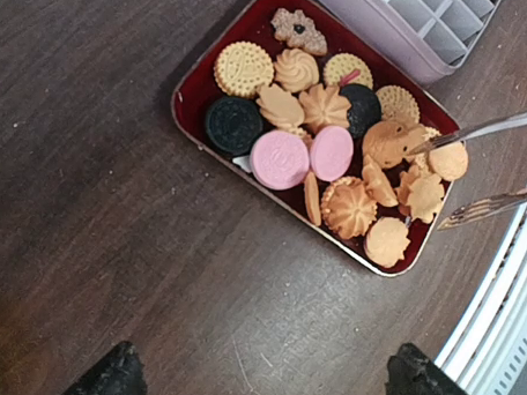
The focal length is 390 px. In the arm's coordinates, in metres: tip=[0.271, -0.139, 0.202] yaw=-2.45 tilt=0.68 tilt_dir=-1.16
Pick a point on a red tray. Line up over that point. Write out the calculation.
Red tray: at (197, 90)
Going straight down, the gripper lands at: (210, 292)
Offset right in the image: about -0.015 m
Offset up in the image: about 0.154 m
Image right, in the arm's axes = (cos(yaw), sin(yaw)) = (cos(-2.45), sin(-2.45)) = (-0.770, -0.638)
Image up, in the arm's axes = (-sin(yaw), cos(yaw)) = (0.638, -0.770)
Move = offset right * image right + offset up * image up = -0.015 * (-0.770, -0.638) + 0.154 * (0.638, -0.770) = (0.110, -0.109) m
Target = tip + move = (0.271, -0.139) + (0.110, -0.109) = (0.381, -0.248) m
Distance to move = sqrt(0.110^2 + (-0.109)^2) = 0.155 m
Lined up already (within 0.02 m)? 0.155 >= 0.02, so no
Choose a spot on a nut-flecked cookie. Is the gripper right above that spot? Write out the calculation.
Nut-flecked cookie: at (243, 67)
Going straight down, the gripper lands at: (210, 292)
Offset right in the image: about 0.021 m
Offset up in the image: about 0.174 m
Image right, in the arm's axes = (cos(yaw), sin(yaw)) = (cos(-2.45), sin(-2.45)) = (-0.770, -0.638)
Image up, in the arm's axes = (-sin(yaw), cos(yaw)) = (0.638, -0.770)
Move = offset right * image right + offset up * image up = 0.021 * (-0.770, -0.638) + 0.174 * (0.638, -0.770) = (0.095, -0.147) m
Target = tip + move = (0.271, -0.139) + (0.095, -0.147) = (0.366, -0.286) m
Distance to move = sqrt(0.095^2 + (-0.147)^2) = 0.175 m
Lined up (within 0.02 m)? 0.175 >= 0.02, so no
